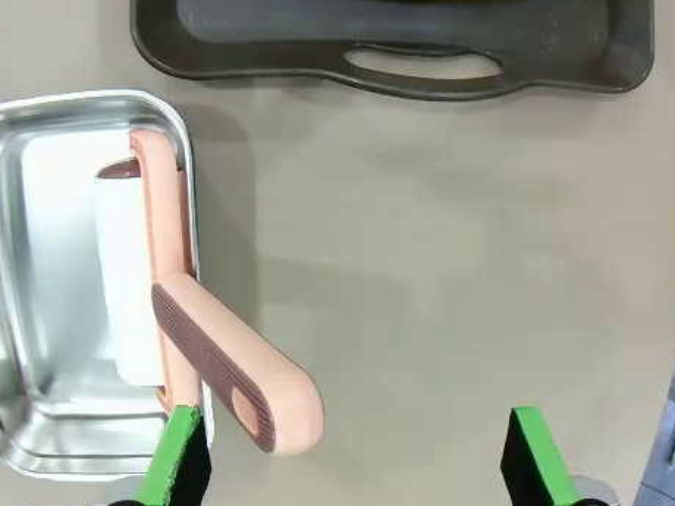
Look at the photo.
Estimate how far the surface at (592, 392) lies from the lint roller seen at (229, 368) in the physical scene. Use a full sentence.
A string stretched from the lint roller seen at (229, 368) to the surface at (592, 392) would measure 301 mm.
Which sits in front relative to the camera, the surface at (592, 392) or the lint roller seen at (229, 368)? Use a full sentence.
Comparing the surface at (592, 392) and the lint roller seen at (229, 368), the smaller distance from the camera belongs to the lint roller seen at (229, 368).
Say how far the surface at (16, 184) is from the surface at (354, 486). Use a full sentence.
Measured point to point, the surface at (16, 184) and the surface at (354, 486) are 278 mm apart.
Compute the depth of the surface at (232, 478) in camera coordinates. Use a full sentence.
The depth of the surface at (232, 478) is 312 mm.
